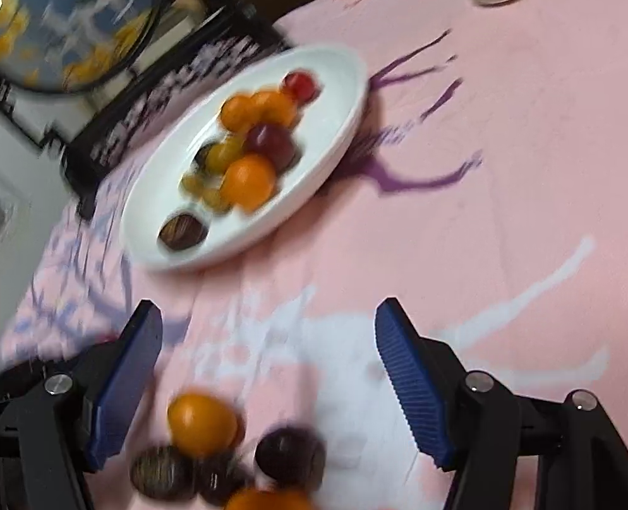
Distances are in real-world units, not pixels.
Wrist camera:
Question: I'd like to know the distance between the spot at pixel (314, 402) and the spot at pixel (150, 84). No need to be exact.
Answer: Approx. 47 cm

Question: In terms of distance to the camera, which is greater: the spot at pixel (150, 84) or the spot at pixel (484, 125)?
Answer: The spot at pixel (150, 84)

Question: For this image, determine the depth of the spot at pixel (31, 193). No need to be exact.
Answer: Approx. 114 cm

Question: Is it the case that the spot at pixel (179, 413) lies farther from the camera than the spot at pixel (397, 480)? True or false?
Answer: True

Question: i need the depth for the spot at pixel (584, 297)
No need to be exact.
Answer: Approx. 14 cm

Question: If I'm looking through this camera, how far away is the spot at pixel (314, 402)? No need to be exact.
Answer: Approx. 18 cm

